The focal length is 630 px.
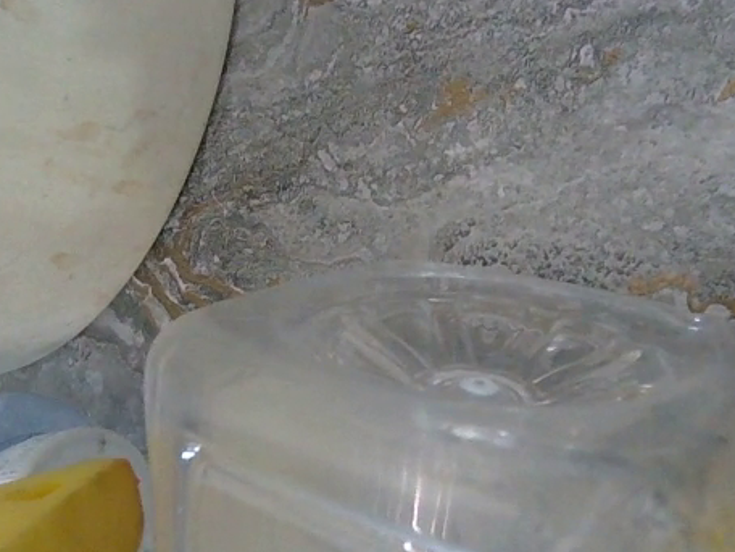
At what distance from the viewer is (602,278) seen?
99 millimetres

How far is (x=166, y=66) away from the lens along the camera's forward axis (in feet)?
0.414

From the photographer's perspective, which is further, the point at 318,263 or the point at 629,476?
the point at 318,263

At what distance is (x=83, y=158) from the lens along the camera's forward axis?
0.397 feet

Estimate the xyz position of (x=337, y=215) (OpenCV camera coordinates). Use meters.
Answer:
(-0.006, -0.012, 0.126)

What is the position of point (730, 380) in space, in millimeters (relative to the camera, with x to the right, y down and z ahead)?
(53, 15, 88)

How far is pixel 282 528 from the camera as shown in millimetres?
128

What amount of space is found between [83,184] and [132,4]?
0.116 ft

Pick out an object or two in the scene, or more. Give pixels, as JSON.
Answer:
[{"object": "clear bottle", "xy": [455, 378]}]

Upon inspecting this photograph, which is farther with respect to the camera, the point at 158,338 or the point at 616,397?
the point at 158,338

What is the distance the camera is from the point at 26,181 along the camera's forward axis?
0.115m

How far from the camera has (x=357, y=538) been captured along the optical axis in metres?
0.119

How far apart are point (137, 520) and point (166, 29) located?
0.289 ft

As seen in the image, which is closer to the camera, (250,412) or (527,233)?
(527,233)

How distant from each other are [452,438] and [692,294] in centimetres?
4.6

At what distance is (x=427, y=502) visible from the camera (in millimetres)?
111

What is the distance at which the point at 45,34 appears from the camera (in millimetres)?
104

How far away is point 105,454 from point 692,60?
0.129 meters
